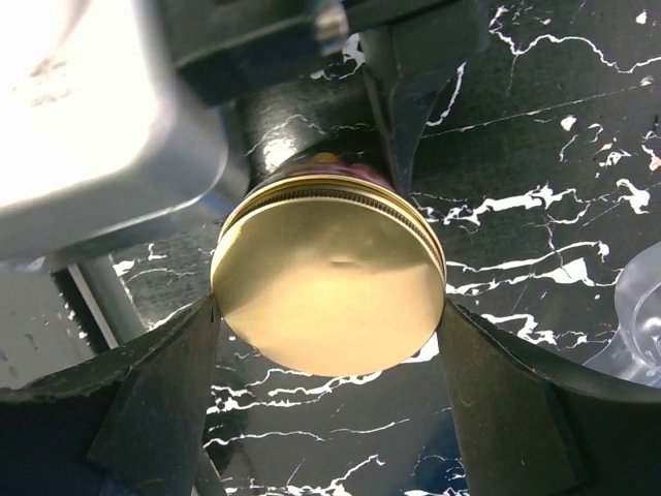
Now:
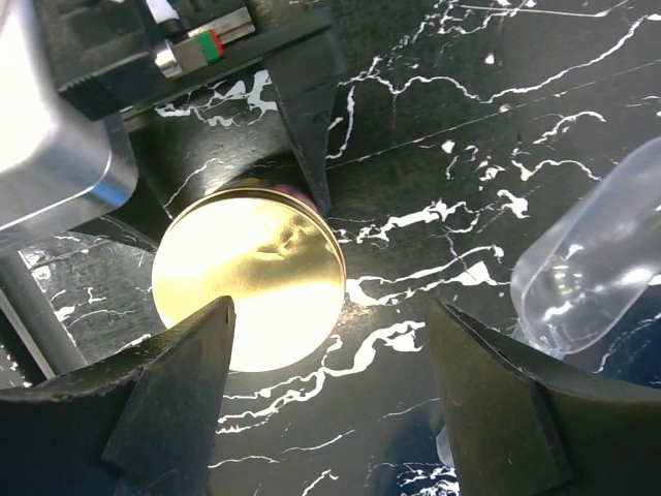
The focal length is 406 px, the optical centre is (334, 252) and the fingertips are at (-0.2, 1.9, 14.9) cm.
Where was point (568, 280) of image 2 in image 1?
out of view
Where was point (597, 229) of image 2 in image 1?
out of view
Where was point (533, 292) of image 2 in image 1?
[645, 302]
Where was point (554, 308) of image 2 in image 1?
[655, 318]
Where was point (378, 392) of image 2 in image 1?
[441, 384]
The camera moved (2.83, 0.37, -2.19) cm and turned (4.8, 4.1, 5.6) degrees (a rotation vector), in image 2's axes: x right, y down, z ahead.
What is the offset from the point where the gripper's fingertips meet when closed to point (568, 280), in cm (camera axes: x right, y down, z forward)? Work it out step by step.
Match in image 1: out of view, so can't triangulate
Estimated depth ≈ 24.0 cm
Right of the camera ≈ 14.0 cm
Down from the camera ≈ 1.7 cm
Offset = (right, down, depth) − fingertips = (14.0, 1.7, 24.0) − (-0.2, 1.9, 14.9) = (14.2, -0.2, 9.1) cm
Would the fingertips close on that exact spot? no
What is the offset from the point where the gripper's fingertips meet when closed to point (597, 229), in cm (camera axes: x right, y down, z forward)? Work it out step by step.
Match in image 1: out of view, so can't triangulate
Estimated depth ≈ 23.5 cm
Right of the camera ≈ 15.4 cm
Down from the camera ≈ -1.3 cm
Offset = (right, down, depth) − fingertips = (15.4, -1.3, 23.5) − (-0.2, 1.9, 14.9) = (15.6, -3.2, 8.6) cm
Would the fingertips close on that exact spot? no
